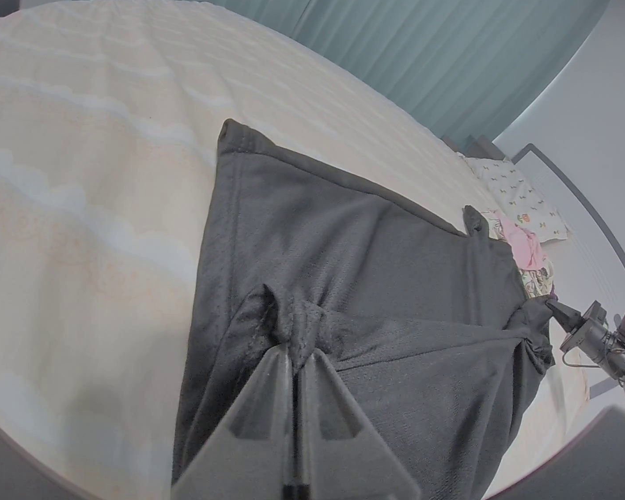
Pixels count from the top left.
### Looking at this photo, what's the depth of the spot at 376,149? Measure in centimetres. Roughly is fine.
32 centimetres

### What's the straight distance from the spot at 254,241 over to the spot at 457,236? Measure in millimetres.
291 millimetres

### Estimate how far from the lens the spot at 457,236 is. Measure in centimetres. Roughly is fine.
29 centimetres

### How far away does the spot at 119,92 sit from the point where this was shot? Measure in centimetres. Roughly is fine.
11 centimetres

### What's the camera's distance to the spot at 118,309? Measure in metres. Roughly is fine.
0.07 metres

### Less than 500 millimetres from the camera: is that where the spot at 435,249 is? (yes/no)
Yes

